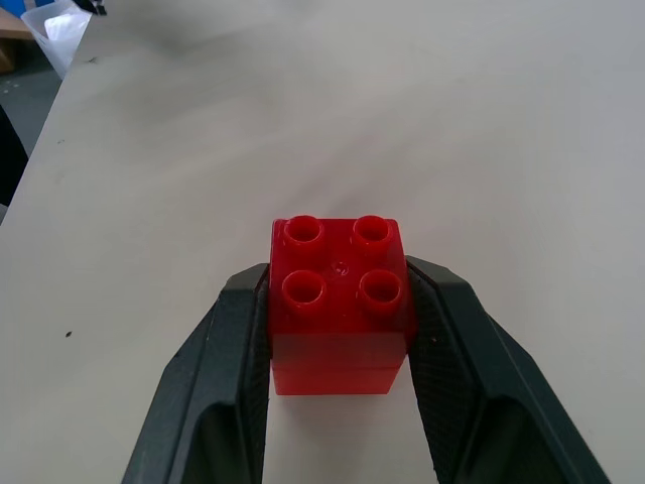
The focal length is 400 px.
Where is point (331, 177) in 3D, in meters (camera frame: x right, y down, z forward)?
(0.006, -0.026, 0.166)

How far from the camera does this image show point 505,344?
0.209 ft

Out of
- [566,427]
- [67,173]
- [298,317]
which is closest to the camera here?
[566,427]

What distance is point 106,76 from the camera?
8.45 inches

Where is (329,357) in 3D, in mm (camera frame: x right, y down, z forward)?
(3, 25, 86)

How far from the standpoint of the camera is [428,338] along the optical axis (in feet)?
0.241

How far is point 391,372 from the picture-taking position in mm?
94

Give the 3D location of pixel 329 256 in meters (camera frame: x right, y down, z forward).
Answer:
(0.003, 0.003, 0.088)

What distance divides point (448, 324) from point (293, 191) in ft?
0.348

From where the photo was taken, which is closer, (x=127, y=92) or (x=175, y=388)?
(x=175, y=388)

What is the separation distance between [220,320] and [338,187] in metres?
0.105

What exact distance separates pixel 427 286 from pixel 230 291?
0.038 meters

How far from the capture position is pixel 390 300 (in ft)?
0.262

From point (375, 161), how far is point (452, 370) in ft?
0.396

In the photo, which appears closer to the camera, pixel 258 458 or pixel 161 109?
pixel 258 458

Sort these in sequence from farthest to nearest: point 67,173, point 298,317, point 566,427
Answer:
1. point 67,173
2. point 298,317
3. point 566,427

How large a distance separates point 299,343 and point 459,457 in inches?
1.36

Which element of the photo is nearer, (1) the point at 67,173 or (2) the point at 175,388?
(2) the point at 175,388

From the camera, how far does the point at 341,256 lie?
88 millimetres

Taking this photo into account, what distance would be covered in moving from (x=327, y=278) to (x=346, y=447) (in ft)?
0.143

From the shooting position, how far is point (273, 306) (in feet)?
0.266

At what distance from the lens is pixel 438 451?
0.070 m

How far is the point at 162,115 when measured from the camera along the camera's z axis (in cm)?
19.4
